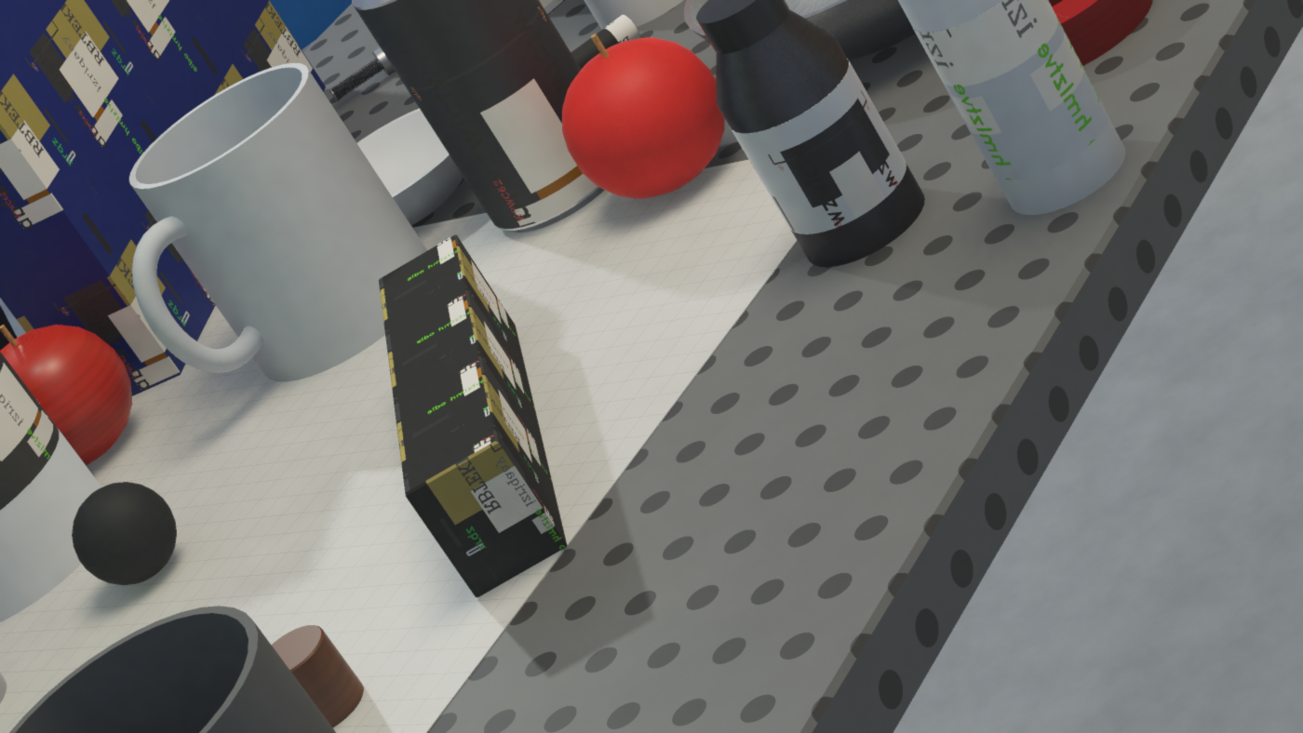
### What's the depth to the ball @ (124, 533)? I need it in cm. Return JSON.
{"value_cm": 107.8}

### Tell me how far into the scene the spot at pixel (145, 47) sits, measured from the camera. I need it in cm. Return JSON.
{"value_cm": 135.4}

### which of the bolt @ (363, 74) and the box @ (467, 419) does the camera see from farther away
Return JSON.
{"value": "bolt"}

### Distance of the bottle @ (809, 130) from the lens? I need it in cm. Return JSON.
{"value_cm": 98.7}

### Distance, the bolt @ (363, 74) to the ball @ (124, 533)? I need it in cm. Return JSON.
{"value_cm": 45.1}

### Distance of the spot at pixel (10, 462) from the lens? I need it in cm. Return JSON.
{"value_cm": 113.1}

